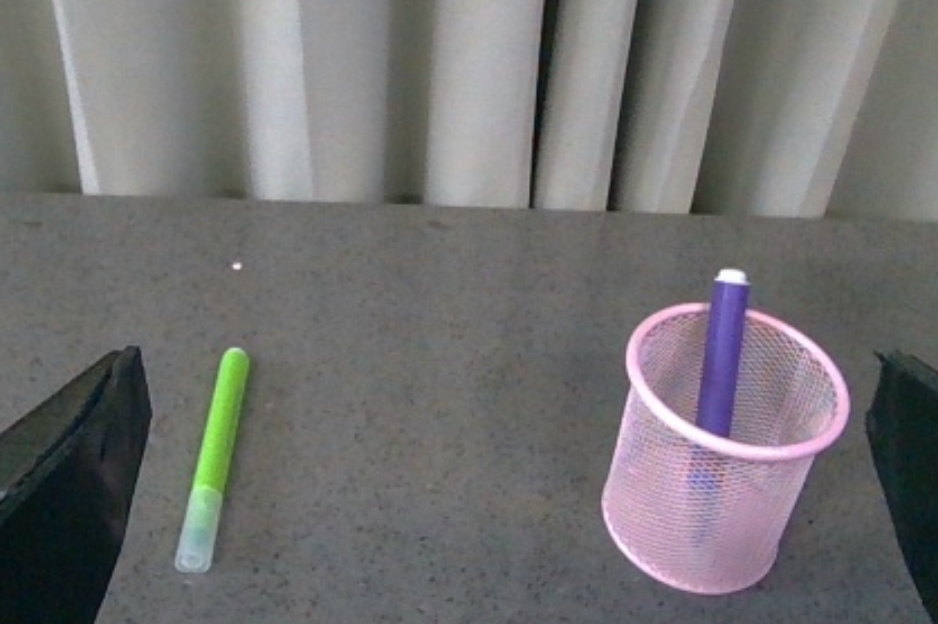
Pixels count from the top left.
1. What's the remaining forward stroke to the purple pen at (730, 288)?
Approx. 9.7 inches
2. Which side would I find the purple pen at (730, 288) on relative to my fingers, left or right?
Right
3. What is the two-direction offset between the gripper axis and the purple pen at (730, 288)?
5.1 inches right / 6.4 inches down
